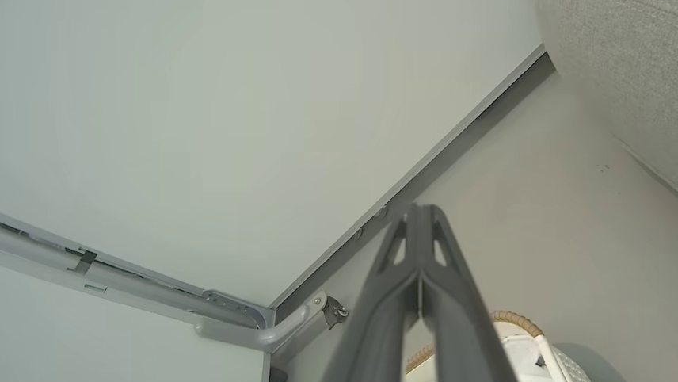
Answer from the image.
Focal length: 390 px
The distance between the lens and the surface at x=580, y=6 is 28.2 cm.
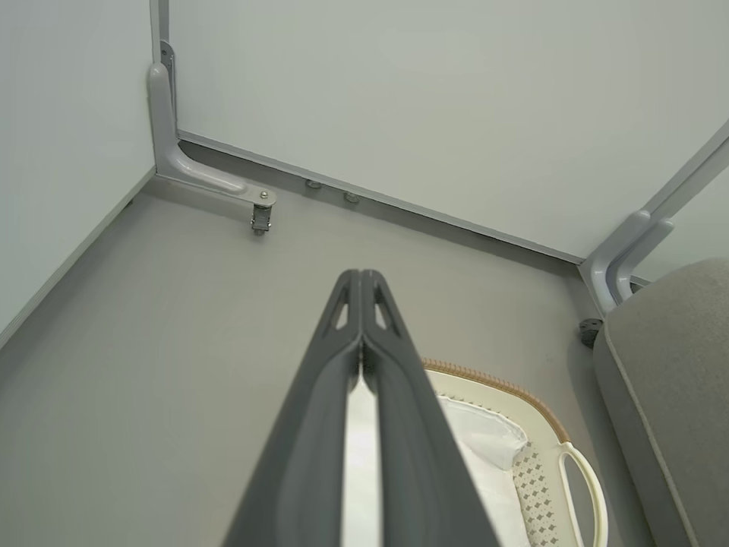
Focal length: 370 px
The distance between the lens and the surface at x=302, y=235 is 73.8 cm.
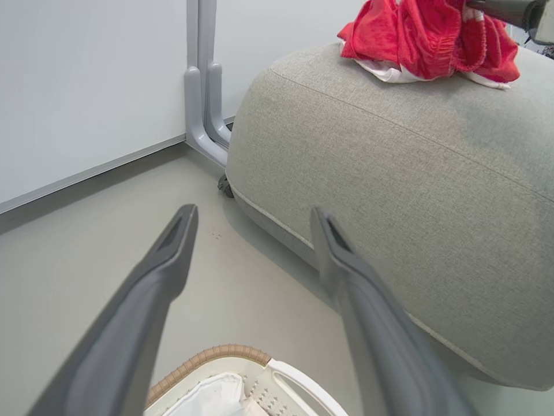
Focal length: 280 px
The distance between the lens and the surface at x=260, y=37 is 70.7 cm.
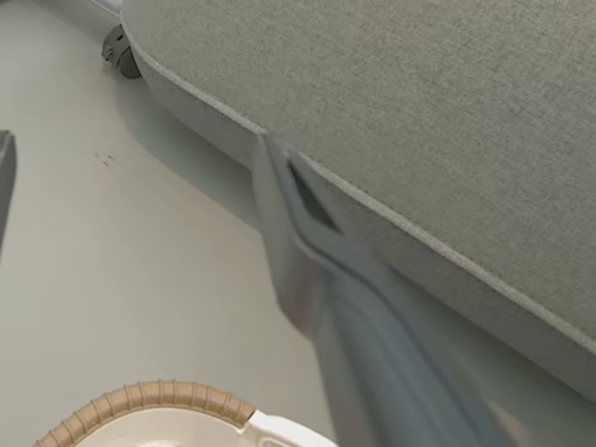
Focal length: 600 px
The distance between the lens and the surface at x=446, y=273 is 45.5 cm.
